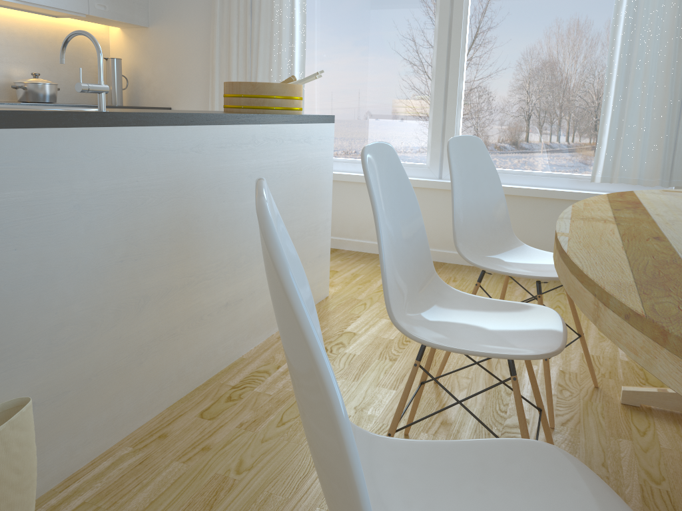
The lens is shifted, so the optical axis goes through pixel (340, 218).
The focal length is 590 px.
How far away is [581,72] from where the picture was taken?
139 inches

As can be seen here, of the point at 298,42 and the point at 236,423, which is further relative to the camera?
the point at 298,42

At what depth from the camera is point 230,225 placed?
2.16m

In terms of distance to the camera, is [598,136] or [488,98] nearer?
[598,136]

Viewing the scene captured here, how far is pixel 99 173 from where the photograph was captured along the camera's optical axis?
155cm

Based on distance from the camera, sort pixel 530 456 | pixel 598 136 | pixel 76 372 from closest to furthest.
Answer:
pixel 530 456 → pixel 76 372 → pixel 598 136

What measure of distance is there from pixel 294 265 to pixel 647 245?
0.82 metres

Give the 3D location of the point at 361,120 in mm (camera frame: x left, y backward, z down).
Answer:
(-146, -4102, -680)

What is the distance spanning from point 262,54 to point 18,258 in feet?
9.87

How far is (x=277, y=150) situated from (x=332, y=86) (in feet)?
5.99

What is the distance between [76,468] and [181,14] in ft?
11.9

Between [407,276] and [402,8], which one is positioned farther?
[402,8]

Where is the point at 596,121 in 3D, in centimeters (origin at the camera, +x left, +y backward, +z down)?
(-154, -355, -58)

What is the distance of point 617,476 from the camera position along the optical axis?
1.64m

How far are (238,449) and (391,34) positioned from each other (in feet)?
9.82

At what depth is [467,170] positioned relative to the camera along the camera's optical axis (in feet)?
7.25

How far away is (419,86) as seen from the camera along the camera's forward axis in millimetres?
3915

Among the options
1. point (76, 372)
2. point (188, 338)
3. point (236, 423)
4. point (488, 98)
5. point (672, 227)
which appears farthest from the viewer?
point (488, 98)

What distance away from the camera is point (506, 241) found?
2300mm

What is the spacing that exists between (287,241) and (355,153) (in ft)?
11.3

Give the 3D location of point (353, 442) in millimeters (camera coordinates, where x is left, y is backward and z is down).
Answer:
(-11, -480, 183)

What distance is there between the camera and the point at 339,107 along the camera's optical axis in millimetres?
4150

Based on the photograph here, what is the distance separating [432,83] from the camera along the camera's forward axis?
12.7ft
